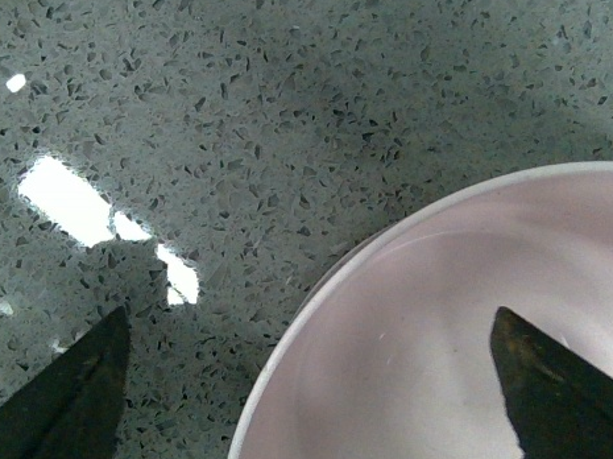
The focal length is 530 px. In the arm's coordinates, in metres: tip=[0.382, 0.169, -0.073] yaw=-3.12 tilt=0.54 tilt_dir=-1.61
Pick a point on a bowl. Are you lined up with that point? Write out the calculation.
Bowl: at (376, 413)
Going straight down, the gripper lands at: (287, 301)
Gap right in the picture ≈ 0.021 m
Gap up in the picture ≈ -0.026 m
Picture right, in the arm's axes = (cos(yaw), sin(yaw)) = (cos(-3.12), sin(-3.12)) = (-1.000, -0.022)
Picture up, in the arm's axes = (-sin(yaw), cos(yaw)) = (0.022, -1.000)
Move = gap right × picture right + gap up × picture up = 0.021 × (-1.000, -0.022) + (-0.026) × (0.022, -1.000) = (-0.022, 0.026) m
Goal = tip + move = (0.382, 0.169) + (-0.022, 0.026) = (0.360, 0.195) m
Distance to move = √((-0.022)² + 0.026²) = 0.034 m
Lined up (within 0.02 m)? 0.034 ≥ 0.02, so no
